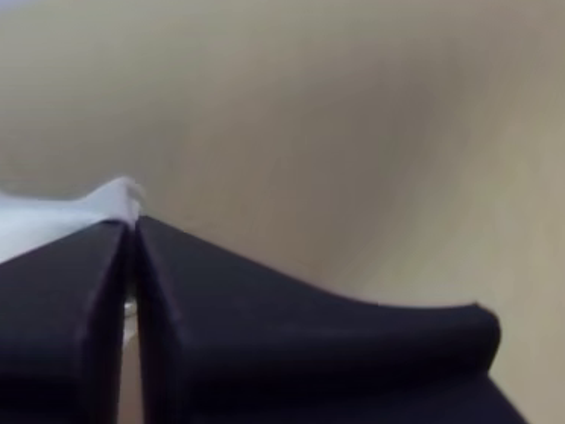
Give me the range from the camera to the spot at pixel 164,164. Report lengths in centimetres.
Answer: Somewhere near 35.3 centimetres.
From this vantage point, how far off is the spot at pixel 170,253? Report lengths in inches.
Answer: 3.1 inches.
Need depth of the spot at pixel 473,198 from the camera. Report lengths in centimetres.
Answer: 31.3 centimetres from the camera.
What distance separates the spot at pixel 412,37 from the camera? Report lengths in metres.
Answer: Approximately 0.360 metres.
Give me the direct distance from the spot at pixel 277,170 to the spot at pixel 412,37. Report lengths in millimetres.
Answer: ~141 millimetres
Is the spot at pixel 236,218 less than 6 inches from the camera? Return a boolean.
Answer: False
